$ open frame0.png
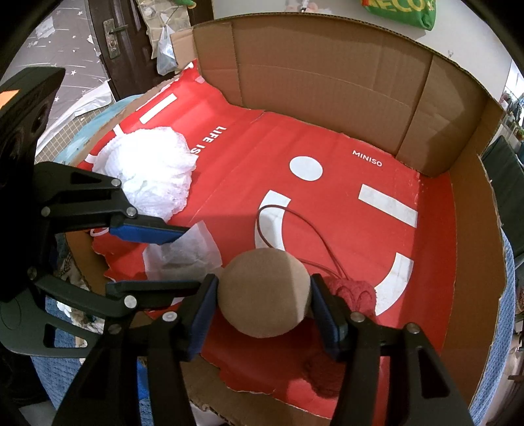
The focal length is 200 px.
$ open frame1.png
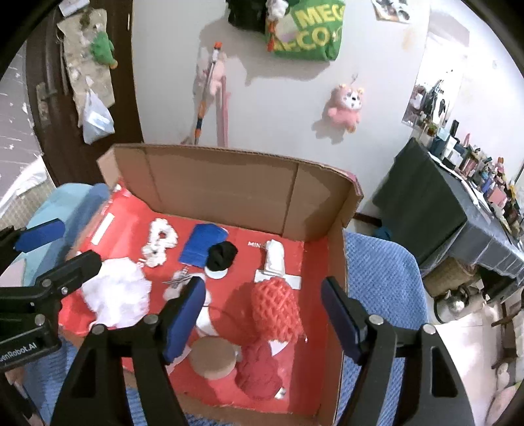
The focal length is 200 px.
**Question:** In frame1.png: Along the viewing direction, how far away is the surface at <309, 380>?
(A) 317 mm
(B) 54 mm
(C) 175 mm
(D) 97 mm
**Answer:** (C) 175 mm

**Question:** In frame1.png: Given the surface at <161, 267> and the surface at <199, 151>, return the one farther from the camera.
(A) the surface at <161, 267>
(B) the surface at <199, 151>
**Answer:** (A) the surface at <161, 267>

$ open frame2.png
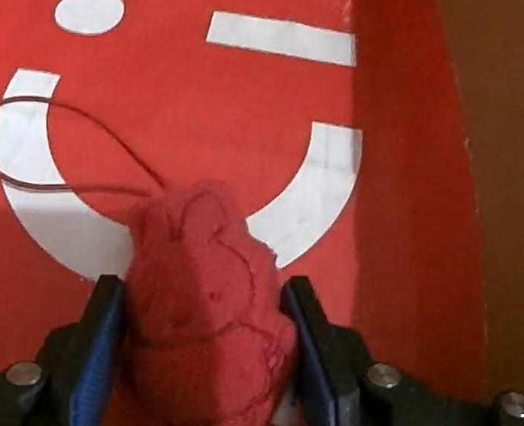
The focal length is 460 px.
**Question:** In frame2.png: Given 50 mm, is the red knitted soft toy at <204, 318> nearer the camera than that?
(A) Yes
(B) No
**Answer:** (B) No

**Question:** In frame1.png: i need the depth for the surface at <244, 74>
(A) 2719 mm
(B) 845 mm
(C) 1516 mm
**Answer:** (B) 845 mm

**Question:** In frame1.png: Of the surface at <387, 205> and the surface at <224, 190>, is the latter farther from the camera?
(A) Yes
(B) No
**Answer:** (B) No

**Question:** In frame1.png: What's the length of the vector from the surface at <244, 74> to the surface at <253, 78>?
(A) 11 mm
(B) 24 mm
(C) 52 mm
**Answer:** (C) 52 mm

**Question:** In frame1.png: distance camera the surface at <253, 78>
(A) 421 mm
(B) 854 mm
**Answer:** (B) 854 mm

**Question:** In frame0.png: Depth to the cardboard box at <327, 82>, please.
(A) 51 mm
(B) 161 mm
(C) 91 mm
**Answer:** (B) 161 mm

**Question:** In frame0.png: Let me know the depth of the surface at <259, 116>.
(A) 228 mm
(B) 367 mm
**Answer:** (A) 228 mm

